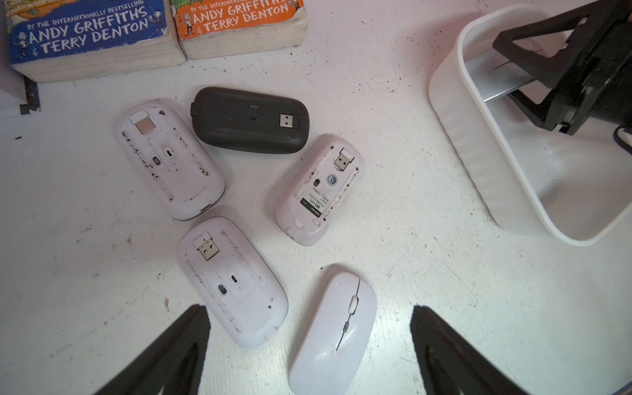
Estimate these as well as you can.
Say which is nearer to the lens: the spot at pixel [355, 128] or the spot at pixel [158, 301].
spot at pixel [158, 301]
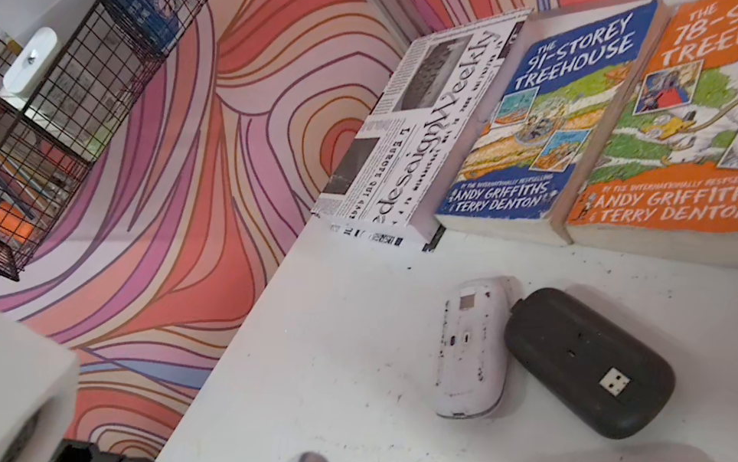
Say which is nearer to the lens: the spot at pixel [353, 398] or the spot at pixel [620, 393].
spot at pixel [620, 393]
